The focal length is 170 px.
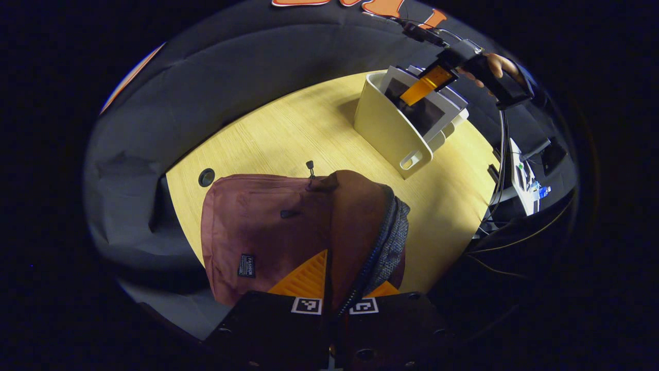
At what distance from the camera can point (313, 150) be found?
1.320 ft

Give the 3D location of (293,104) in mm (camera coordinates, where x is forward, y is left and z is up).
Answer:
(433, 106, 285)

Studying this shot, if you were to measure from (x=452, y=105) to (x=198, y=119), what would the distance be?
0.508 meters

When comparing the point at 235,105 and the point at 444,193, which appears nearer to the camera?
the point at 235,105

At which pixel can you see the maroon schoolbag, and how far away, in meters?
(257,226), 0.250 meters

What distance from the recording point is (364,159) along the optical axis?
40.7 centimetres

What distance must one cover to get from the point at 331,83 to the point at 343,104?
0.133 m

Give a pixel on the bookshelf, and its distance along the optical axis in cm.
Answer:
(386, 129), 32.9 cm

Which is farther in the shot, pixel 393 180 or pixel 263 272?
pixel 393 180

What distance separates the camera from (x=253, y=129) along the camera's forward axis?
401 millimetres

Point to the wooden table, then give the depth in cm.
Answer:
(288, 134), 40.8 cm

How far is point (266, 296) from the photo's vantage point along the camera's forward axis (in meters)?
0.066

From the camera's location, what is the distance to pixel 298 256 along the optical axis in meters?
0.243

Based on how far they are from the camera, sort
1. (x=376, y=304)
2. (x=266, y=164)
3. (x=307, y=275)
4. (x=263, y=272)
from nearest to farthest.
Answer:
(x=376, y=304)
(x=307, y=275)
(x=263, y=272)
(x=266, y=164)

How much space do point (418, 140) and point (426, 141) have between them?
4.6 centimetres

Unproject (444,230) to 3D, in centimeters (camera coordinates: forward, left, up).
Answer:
(37.5, -33.1, -13.9)

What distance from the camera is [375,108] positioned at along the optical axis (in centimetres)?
30.7

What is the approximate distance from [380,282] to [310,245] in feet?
0.595

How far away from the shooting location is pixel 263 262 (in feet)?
0.749

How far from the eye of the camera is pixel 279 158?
385mm
